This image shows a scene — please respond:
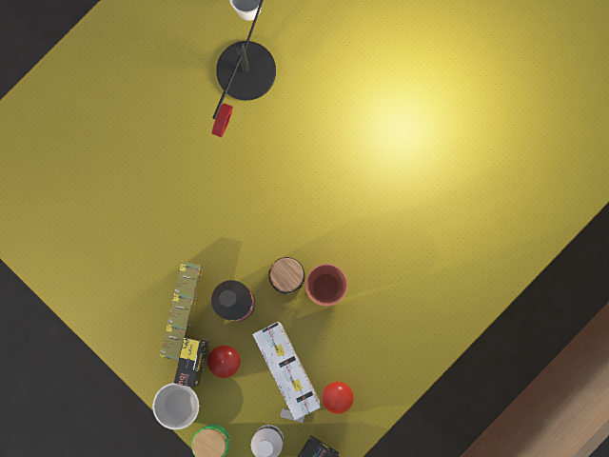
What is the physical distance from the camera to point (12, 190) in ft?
9.270

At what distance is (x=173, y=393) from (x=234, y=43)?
723 mm

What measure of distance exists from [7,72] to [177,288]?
4.012 ft

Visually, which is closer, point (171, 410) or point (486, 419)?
point (171, 410)

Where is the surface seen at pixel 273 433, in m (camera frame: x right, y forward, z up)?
(-0.059, 2.636, -0.390)

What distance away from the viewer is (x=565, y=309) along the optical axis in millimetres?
3626

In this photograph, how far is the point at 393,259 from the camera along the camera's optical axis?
281.0cm

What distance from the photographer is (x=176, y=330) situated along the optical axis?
2.718 m

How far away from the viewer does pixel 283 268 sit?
2.714 meters

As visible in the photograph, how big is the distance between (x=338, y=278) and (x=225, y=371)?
0.955ft

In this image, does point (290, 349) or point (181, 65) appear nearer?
point (290, 349)

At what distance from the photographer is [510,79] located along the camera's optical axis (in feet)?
9.312

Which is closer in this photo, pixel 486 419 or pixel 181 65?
pixel 181 65

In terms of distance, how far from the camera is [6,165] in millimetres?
2830

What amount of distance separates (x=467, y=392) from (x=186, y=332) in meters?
1.118

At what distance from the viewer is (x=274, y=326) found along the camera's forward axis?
2500mm

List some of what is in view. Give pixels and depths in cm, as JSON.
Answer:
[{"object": "cup", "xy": [175, 406], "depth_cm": 278.5}]

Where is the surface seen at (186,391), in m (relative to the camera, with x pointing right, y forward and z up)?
(-0.237, 2.787, -0.329)
